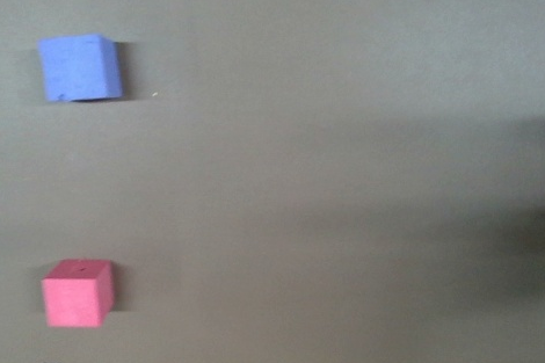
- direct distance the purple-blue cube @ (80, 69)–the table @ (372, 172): 33.2 centimeters
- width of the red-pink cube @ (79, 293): 8.5 centimeters
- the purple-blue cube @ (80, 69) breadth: 7.8 centimeters
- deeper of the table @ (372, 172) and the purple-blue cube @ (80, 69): The table
